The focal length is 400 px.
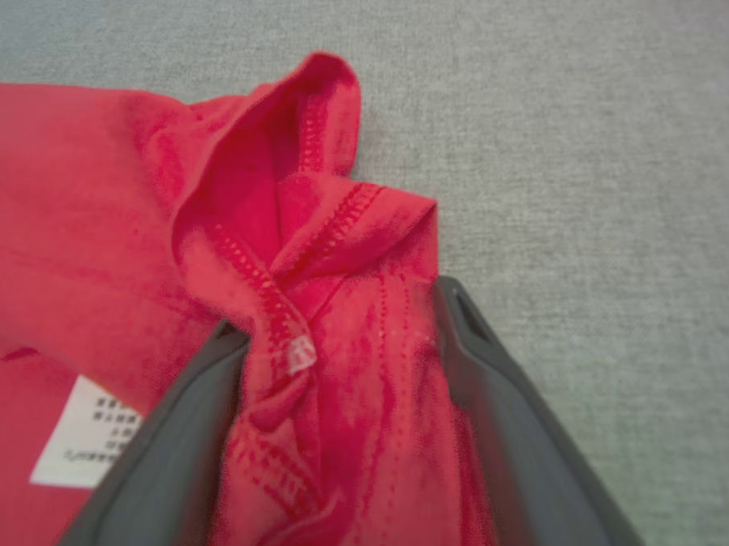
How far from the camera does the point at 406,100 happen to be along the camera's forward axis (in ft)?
0.42

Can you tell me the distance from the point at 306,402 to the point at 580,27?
158mm

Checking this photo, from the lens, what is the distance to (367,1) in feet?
0.52

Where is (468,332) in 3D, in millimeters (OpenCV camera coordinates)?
(22, 12, 85)

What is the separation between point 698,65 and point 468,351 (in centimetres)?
13.4

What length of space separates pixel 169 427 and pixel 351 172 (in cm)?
8.2

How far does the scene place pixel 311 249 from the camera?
9.6cm

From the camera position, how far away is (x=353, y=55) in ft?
0.47

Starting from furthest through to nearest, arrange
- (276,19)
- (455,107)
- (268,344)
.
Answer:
(276,19) > (455,107) > (268,344)

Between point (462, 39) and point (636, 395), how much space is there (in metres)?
0.13

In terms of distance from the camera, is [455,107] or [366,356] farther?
[455,107]

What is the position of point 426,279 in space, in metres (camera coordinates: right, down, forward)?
(0.016, 0.001, 0.102)

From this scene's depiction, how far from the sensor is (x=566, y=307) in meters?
0.10

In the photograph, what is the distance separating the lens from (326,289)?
3.89 inches

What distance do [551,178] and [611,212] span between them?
0.02 m

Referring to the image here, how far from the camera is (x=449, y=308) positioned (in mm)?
90

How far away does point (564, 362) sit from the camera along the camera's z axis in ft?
0.30

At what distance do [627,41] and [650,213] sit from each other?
7.4cm

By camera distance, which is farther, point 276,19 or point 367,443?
point 276,19

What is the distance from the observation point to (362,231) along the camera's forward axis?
98 millimetres

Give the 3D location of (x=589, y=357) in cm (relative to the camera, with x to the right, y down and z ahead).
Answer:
(5.1, 1.9, 9.1)

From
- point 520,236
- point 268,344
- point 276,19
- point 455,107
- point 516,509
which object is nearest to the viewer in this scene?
point 516,509

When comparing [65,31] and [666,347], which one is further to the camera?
[65,31]
